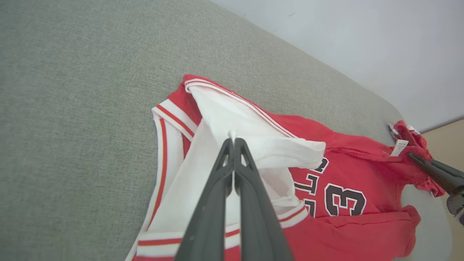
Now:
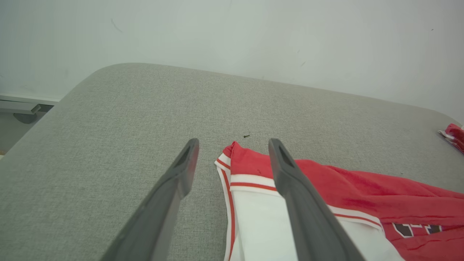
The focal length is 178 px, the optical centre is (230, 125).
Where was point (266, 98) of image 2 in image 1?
[241, 42]
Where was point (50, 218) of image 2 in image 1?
out of view
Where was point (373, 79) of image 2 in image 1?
[351, 56]
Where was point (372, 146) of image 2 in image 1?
[330, 125]
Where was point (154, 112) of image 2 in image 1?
[76, 19]
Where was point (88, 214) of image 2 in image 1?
out of view
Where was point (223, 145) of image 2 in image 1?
[169, 89]
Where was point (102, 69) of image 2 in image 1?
out of view
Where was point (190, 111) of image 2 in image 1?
[133, 31]
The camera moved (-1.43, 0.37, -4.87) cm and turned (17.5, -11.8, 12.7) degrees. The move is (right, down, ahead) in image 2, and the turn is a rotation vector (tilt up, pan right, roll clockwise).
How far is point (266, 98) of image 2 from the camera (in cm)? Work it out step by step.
Match in image 1: (241, 42)
Lens distortion: small
Corrected for the turn = (241, 42) rotated by (-17.5, 11.8, -12.7) degrees = (264, 96)
Parallax in x = 264 − 266 = -2 px, too small to triangulate
Estimated depth ≈ 34.6 cm
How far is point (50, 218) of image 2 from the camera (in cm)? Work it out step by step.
Match in image 1: out of view, so can't triangulate
Estimated depth ≈ 15.6 cm
